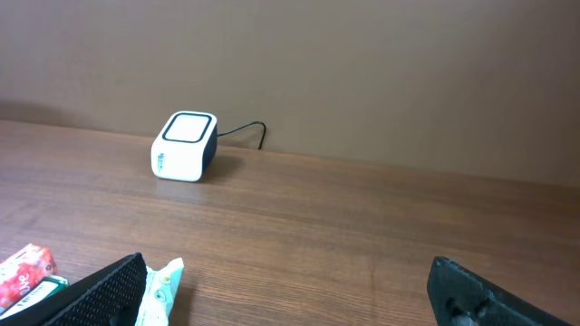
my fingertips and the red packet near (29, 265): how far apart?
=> 0.284m
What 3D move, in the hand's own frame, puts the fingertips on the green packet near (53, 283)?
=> left by 0.210m / down by 0.135m / forward by 0.118m
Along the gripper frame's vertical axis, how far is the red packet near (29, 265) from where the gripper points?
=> down by 0.118m
